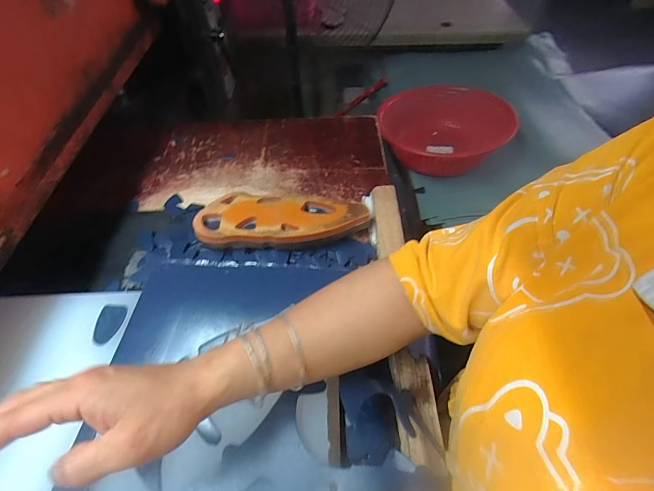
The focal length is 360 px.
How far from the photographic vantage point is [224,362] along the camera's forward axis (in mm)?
249

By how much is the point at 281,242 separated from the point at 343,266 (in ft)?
0.292

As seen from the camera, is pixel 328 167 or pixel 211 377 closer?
pixel 211 377

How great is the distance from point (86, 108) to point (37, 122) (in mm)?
89

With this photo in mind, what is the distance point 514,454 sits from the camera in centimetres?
19.8

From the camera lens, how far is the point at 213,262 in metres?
0.442

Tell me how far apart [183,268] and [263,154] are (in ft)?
0.980

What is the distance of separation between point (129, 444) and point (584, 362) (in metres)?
0.245

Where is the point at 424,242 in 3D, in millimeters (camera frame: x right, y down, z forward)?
(84, -3, 310)

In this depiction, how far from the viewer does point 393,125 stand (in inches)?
41.21

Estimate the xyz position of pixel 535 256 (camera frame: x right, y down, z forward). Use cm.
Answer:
(13.4, 0.7, 23.0)

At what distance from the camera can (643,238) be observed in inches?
7.11

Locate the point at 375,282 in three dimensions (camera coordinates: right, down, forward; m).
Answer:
(0.040, 0.031, 0.296)

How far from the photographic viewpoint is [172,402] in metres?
0.216

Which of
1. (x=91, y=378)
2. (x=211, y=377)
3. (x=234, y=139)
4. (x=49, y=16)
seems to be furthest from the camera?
(x=234, y=139)

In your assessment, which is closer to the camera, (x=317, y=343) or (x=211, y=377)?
(x=211, y=377)

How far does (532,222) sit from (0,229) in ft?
1.621

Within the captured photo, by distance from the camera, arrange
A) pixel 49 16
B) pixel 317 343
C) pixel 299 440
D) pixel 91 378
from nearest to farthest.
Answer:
pixel 91 378 < pixel 317 343 < pixel 299 440 < pixel 49 16

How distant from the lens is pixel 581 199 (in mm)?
217

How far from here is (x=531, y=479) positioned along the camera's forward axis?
18.7 cm

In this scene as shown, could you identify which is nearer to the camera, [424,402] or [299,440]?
[299,440]

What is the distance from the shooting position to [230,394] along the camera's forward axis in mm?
239

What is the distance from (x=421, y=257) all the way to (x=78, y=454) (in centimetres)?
25.9
